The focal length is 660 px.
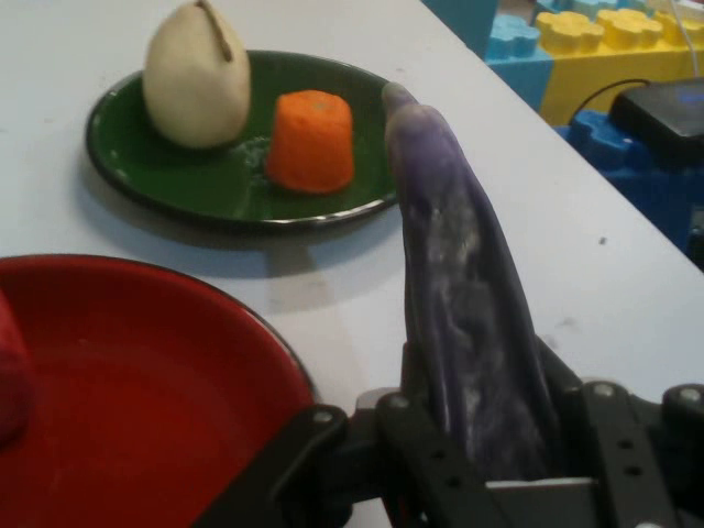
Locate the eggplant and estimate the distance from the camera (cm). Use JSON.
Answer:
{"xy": [468, 319], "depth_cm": 16.6}

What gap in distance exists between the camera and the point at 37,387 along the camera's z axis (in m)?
0.291

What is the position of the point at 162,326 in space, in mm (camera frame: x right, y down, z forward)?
(-89, 29, 312)

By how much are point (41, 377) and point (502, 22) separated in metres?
1.222

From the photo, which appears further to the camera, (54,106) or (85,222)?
(54,106)

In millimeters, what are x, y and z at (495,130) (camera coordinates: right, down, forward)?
(113, -105, 527)

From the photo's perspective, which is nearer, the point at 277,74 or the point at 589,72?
the point at 277,74

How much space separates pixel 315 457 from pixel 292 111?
0.313 metres

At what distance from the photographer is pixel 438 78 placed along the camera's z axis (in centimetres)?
59.3

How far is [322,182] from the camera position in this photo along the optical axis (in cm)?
42.4

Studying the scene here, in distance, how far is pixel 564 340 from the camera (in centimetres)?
35.4

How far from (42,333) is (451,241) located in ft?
0.702

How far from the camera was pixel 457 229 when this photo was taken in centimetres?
18.0

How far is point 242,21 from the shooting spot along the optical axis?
0.648 m

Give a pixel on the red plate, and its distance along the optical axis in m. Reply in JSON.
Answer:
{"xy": [142, 384], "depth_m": 0.299}

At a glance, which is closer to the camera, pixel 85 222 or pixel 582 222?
pixel 85 222

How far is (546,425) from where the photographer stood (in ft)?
0.488

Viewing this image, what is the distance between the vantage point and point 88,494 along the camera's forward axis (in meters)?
0.258

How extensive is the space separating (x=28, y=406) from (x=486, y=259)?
196mm
